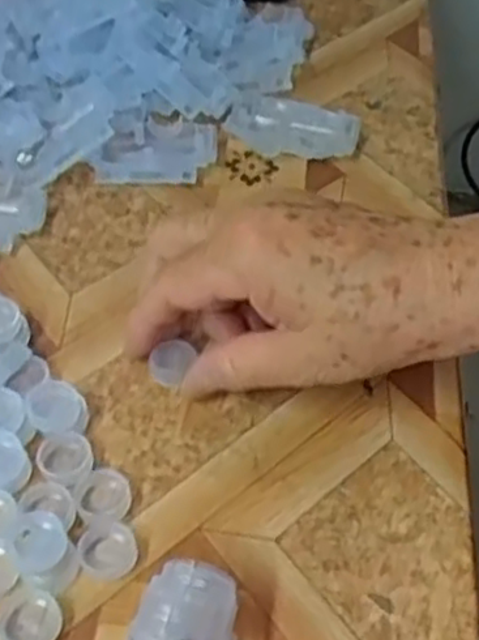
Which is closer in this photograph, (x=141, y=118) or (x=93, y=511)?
(x=93, y=511)

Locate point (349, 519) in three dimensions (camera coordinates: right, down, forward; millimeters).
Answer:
(42, 76, 320)

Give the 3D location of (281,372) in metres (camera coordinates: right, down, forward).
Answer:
(0.016, 0.020, 0.326)

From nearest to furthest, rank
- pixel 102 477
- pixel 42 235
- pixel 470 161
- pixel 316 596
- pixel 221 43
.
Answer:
pixel 316 596, pixel 102 477, pixel 42 235, pixel 221 43, pixel 470 161

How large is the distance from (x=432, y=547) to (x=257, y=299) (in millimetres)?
113

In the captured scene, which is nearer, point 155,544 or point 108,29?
point 155,544

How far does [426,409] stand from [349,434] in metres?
0.035

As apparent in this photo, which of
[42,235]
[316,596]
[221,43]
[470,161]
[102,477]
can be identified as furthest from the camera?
[470,161]

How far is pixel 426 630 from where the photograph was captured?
289mm

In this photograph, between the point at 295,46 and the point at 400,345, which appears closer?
the point at 400,345

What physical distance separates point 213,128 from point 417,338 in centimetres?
21.8

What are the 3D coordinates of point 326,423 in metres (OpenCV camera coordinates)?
(0.036, 0.043, 0.349)

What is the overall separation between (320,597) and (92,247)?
21.1 cm

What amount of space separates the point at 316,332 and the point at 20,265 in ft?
0.573

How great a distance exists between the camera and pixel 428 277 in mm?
301

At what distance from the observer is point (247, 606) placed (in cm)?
29.7

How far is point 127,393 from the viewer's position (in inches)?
14.35

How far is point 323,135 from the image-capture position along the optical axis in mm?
474

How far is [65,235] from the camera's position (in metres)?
0.434

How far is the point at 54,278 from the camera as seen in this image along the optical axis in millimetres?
413

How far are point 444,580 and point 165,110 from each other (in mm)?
301

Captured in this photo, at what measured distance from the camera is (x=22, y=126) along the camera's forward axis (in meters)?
0.453

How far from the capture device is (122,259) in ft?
1.385
